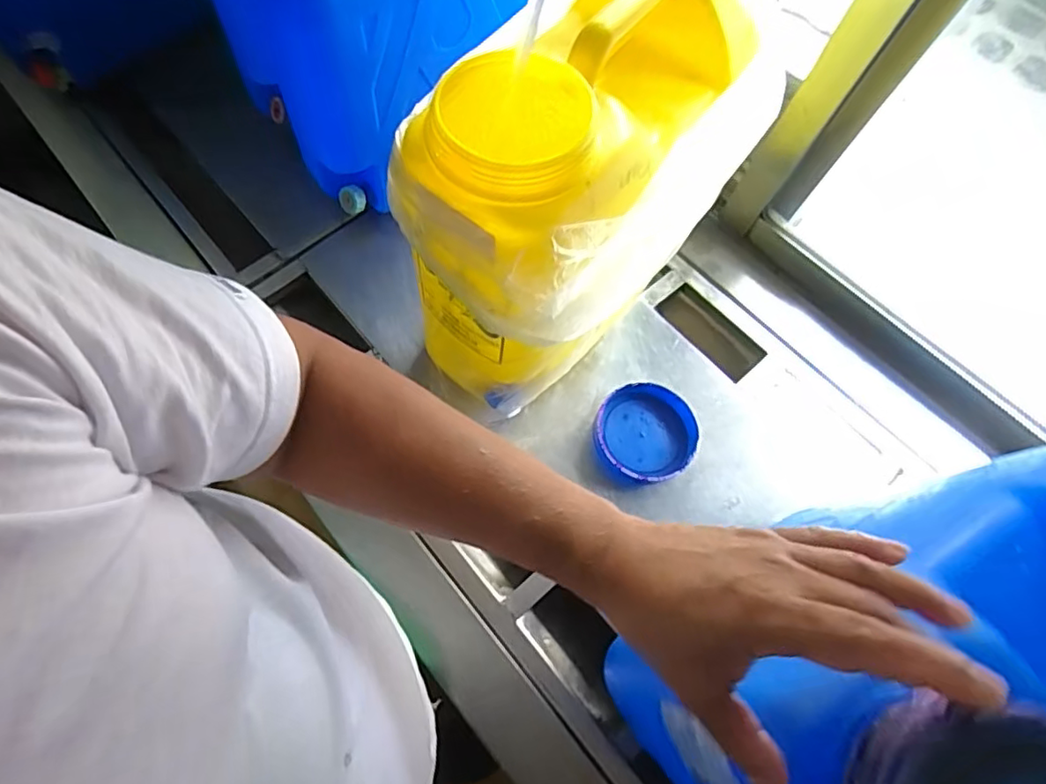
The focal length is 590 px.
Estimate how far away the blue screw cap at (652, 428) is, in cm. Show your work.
Edge pixels: (592, 435), (699, 435)
Real span ≈ 13.6 cm
Span in the image = 699 − 592 = 107 px
Depth = focal length × real span / span in the image = 590 × 13.6 / 107 = 75.0 cm
